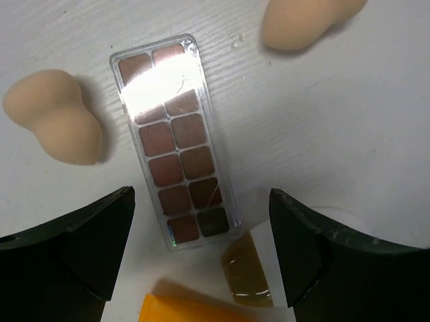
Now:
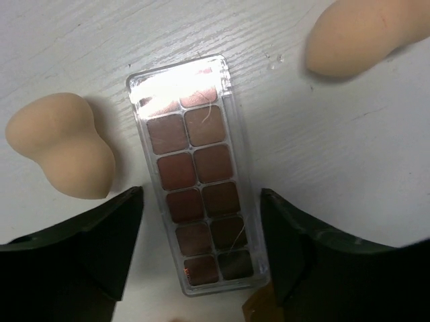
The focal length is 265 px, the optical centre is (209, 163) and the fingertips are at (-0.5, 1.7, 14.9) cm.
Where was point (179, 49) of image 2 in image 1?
[155, 32]
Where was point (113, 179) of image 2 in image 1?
[100, 147]
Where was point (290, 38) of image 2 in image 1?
[249, 20]
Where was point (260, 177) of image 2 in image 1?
[230, 142]
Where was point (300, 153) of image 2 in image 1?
[264, 119]
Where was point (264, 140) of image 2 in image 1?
[232, 109]
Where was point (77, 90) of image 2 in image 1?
[65, 68]
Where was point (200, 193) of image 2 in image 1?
[178, 158]
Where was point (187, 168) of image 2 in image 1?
[166, 137]
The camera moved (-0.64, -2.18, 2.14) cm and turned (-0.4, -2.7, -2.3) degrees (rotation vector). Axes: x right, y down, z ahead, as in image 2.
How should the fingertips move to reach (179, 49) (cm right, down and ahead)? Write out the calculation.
Match in image 1: (155, 32)
Lens distortion: small
Corrected for the turn = (155, 32) rotated by (0.4, 2.7, 2.3) degrees = (173, 29)
Shift in y = 29 - 49 = -20 px
Pixels from centre = 29 - 163 = -134 px
Depth = (focal length * move down - pixels from centre * move ahead) / shift = (265 * (-2.18) - (-134) * 2.14) / (-20) = (-577.7 - (-286.76)) / (-20) = -290.94 / (-20) = 14.5 cm
Right of the camera = (x - centre x) * depth / focal length = (179 - 209) * 14.5 / 265 = -1.6 cm
Down from the camera = (y - centre y) * depth / focal length = (49 - 163) * 14.5 / 265 = -6.2 cm
Offset = (right, down, depth) - fingertips = (-1.6, -6.2, 14.5) - (-0.5, 1.7, 14.9) = (-1.1, -7.9, -0.4) cm
Between the fingers? no
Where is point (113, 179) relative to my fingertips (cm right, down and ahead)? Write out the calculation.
Match in image 1: (100, 147)
Lens distortion: small
Corrected for the turn = (100, 147) rotated by (0.4, 2.7, 2.3) degrees = (115, 141)
Shift in y = 141 - 179 = -38 px
Pixels from centre = 141 - 163 = -22 px
Depth = (focal length * move down - pixels from centre * move ahead) / shift = (265 * (-2.18) - (-22) * 2.14) / (-38) = (-577.7 - (-47.08)) / (-38) = -530.62 / (-38) = 14.0 cm
Right of the camera = (x - centre x) * depth / focal length = (113 - 209) * 14.0 / 265 = -5.1 cm
Down from the camera = (y - centre y) * depth / focal length = (179 - 163) * 14.0 / 265 = 0.8 cm
Offset = (right, down, depth) - fingertips = (-5.1, 0.8, 14.0) - (-0.5, 1.7, 14.9) = (-4.6, -0.9, -0.9) cm
Between the fingers? maybe
